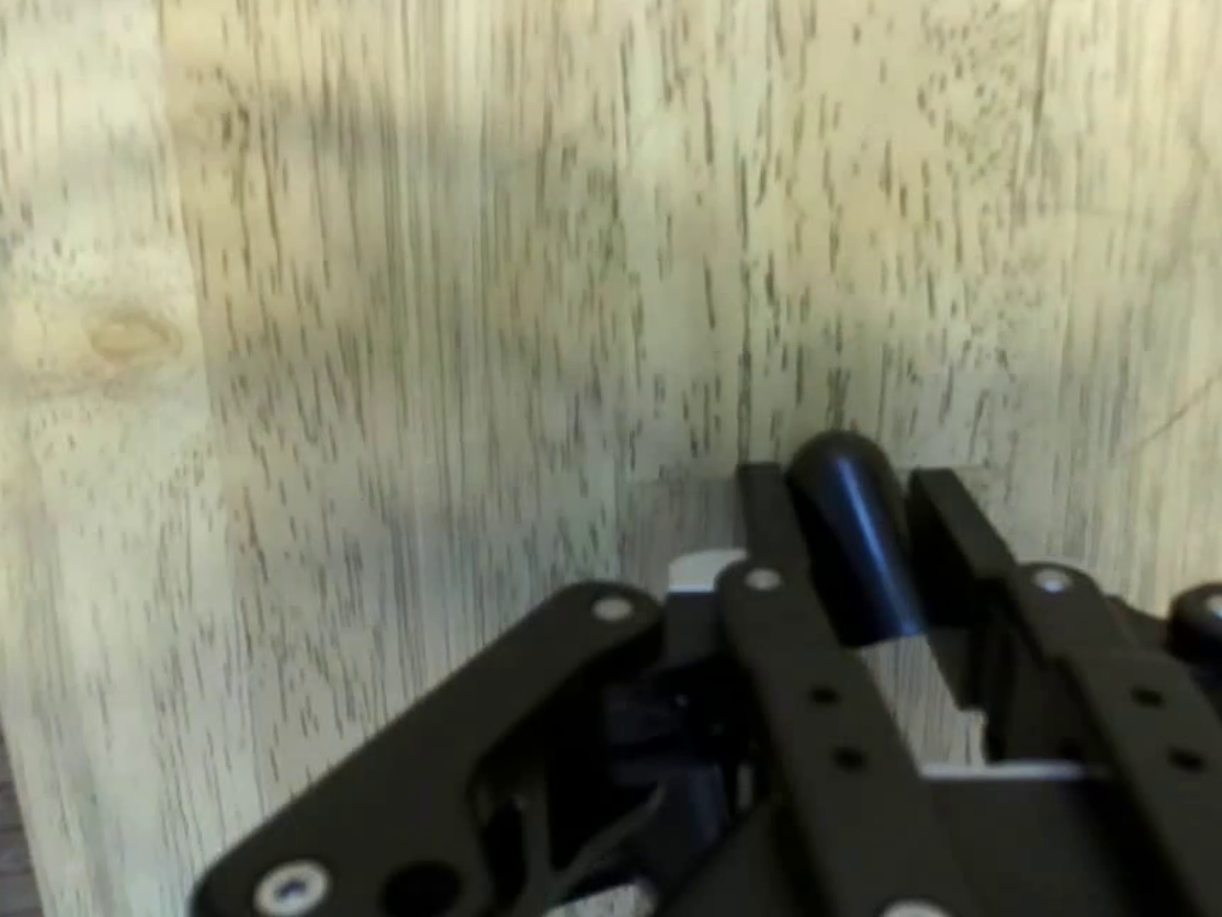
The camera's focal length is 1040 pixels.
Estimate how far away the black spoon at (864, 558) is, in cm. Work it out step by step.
Physical size ≈ 3.3 cm
Opposite edges: (829, 433), (888, 640)
Apparent size = sqrt((888 - 829)^2 + (640 - 433)^2) = 215 px
Distance = focal length * physical size / apparent size = 1040 * 3.3 / 215 = 16.0 cm
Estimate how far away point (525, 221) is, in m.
0.159
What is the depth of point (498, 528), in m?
0.172
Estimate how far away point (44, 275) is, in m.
0.153
